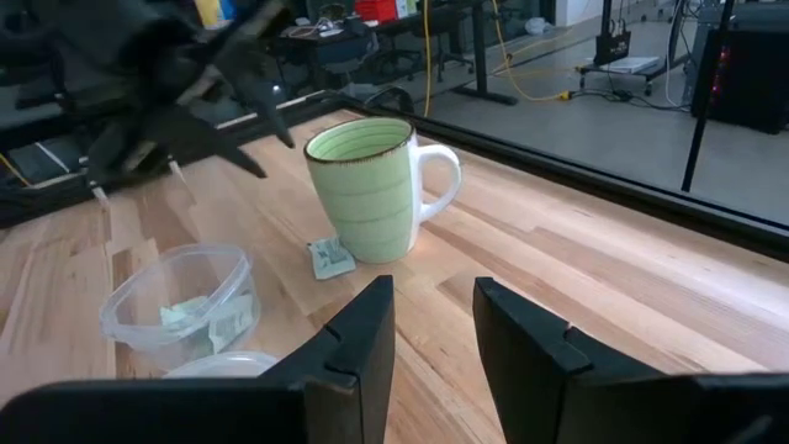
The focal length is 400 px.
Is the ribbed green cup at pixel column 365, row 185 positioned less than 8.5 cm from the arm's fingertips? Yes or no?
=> no
